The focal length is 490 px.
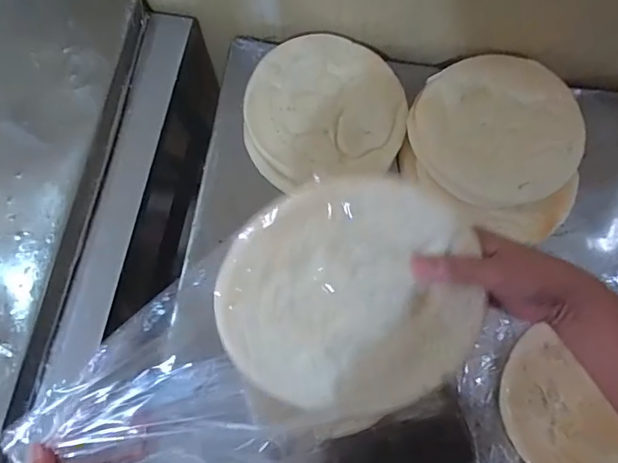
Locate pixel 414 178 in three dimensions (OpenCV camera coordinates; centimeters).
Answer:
(13.3, -6.7, 62.3)

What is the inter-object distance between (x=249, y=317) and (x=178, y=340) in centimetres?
25.9

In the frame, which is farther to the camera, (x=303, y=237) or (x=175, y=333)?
(x=175, y=333)

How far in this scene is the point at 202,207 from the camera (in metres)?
0.63

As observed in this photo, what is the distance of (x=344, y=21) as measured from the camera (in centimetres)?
63.6

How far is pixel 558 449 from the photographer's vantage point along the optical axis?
532mm

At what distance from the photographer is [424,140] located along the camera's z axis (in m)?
0.61

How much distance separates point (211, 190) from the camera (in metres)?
0.63

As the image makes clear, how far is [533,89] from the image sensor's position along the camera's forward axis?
2.015ft

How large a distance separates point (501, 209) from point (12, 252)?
566mm

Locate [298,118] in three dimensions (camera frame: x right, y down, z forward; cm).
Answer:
(-1.3, -14.3, 62.0)

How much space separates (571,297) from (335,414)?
0.20 meters

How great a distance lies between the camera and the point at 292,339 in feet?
1.26

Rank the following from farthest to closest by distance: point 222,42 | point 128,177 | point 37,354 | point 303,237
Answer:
1. point 222,42
2. point 128,177
3. point 37,354
4. point 303,237

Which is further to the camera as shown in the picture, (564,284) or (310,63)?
(310,63)

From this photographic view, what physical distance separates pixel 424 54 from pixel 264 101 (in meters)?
0.23

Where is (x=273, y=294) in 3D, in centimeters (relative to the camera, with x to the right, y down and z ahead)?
(-2.6, 4.7, 36.7)

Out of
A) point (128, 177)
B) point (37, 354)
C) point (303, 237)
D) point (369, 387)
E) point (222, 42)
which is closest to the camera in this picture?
point (303, 237)

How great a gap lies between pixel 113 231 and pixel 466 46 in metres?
0.49

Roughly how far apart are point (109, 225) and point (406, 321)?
382 millimetres

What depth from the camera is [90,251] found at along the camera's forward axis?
57.6 cm

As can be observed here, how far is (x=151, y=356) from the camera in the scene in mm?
582
